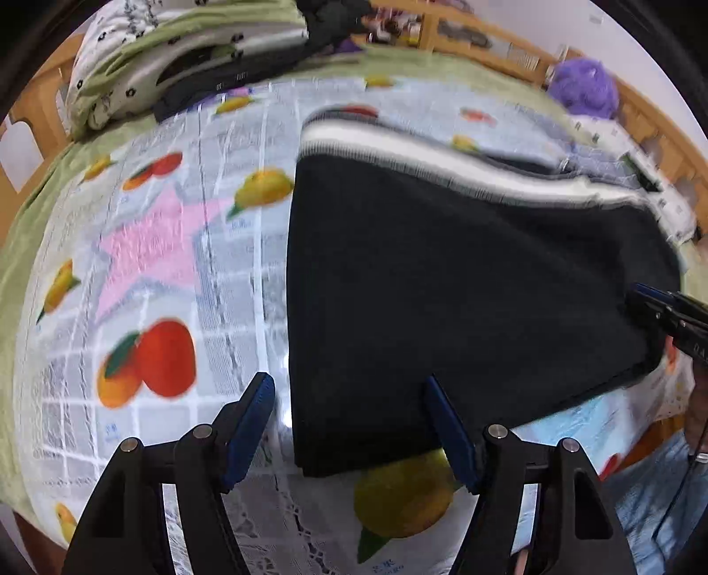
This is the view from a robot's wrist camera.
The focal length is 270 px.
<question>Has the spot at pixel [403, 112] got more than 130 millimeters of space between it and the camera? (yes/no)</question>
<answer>Yes.</answer>
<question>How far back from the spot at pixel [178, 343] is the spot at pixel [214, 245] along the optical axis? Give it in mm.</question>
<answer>38</answer>
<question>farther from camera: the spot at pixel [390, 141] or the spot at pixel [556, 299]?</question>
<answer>spot at pixel [390, 141]</answer>
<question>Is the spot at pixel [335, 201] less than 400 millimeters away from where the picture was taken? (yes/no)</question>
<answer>Yes.</answer>
